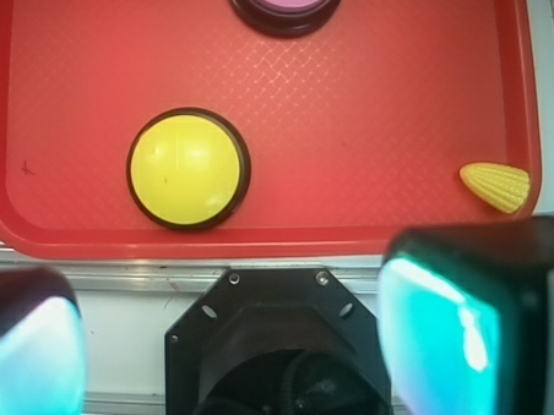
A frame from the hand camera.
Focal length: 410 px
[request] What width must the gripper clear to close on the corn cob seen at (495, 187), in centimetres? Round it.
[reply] 3 centimetres
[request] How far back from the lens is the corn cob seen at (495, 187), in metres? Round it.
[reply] 0.28 metres
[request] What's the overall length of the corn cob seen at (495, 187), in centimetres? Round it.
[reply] 5 centimetres
